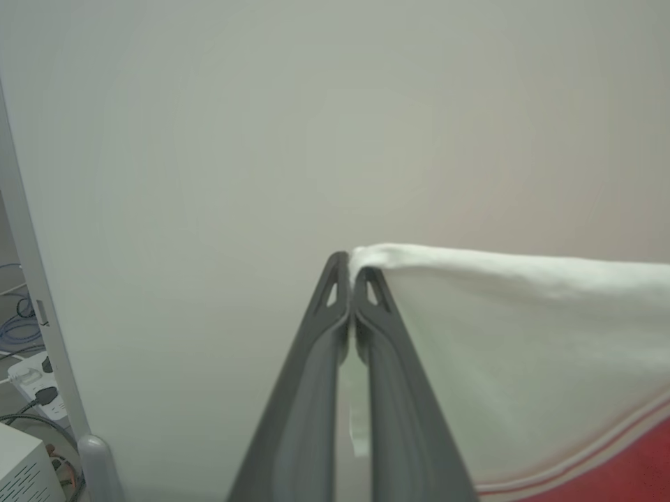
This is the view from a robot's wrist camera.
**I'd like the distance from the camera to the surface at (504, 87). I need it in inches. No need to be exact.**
Close to 9 inches.

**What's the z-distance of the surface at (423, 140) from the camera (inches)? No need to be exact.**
Roughly 9 inches from the viewpoint.

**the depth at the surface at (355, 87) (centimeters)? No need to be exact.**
Maybe 23 centimeters.

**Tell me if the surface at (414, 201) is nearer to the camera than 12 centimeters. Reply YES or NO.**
NO

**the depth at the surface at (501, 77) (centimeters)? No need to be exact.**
Close to 22 centimeters.

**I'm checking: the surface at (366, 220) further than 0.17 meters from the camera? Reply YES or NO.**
YES

